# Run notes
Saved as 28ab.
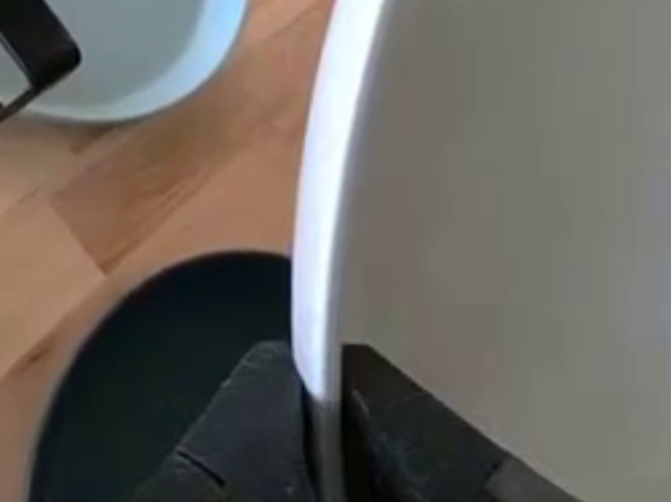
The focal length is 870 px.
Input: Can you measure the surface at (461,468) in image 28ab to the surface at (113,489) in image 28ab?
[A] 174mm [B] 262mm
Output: [B] 262mm
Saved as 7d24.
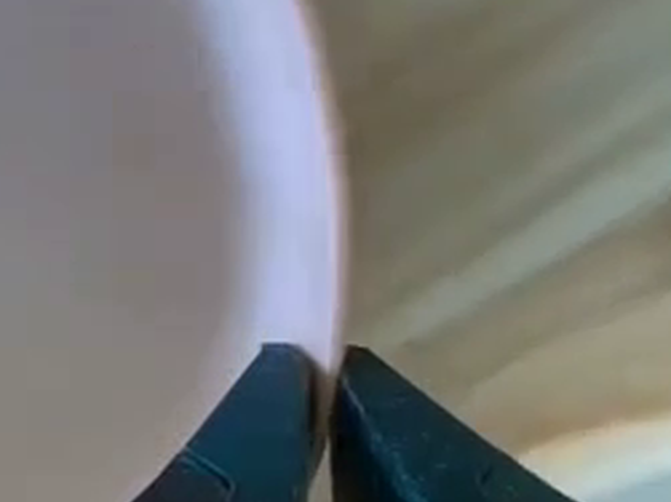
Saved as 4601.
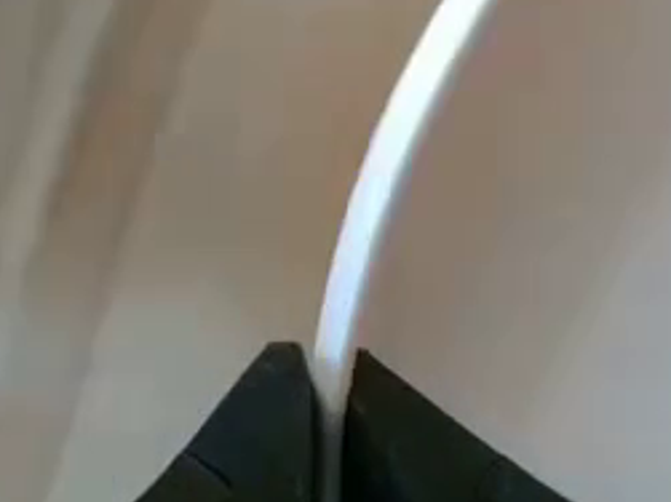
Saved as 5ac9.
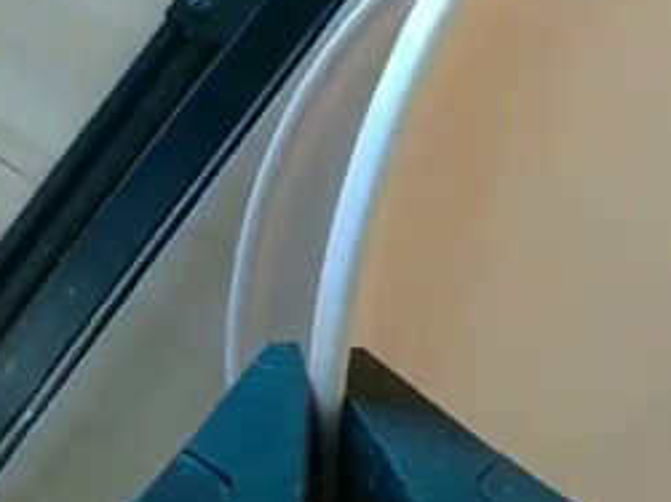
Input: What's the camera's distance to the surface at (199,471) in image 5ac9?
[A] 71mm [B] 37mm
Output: [A] 71mm
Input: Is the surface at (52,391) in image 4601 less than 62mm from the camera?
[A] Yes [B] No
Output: [B] No
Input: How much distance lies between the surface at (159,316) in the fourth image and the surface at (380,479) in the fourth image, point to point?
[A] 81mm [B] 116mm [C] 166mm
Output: [B] 116mm
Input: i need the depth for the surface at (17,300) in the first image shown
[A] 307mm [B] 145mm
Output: [A] 307mm
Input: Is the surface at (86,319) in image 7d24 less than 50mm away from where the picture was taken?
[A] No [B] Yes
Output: [A] No
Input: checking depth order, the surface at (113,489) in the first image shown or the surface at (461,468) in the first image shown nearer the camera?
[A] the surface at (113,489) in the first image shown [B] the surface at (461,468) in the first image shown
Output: [B] the surface at (461,468) in the first image shown
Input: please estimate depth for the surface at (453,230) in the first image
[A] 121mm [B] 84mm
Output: [A] 121mm
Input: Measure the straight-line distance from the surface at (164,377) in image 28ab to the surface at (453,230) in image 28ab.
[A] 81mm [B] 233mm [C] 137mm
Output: [B] 233mm
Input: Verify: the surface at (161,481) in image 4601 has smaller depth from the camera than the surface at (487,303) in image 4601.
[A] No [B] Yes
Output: [B] Yes
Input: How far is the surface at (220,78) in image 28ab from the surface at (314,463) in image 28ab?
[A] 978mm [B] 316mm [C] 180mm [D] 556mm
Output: [B] 316mm
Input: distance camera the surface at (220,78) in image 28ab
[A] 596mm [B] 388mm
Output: [B] 388mm
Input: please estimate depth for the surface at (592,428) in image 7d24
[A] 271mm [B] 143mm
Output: [B] 143mm
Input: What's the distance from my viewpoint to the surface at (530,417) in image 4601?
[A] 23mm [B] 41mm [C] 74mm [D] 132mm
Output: [D] 132mm
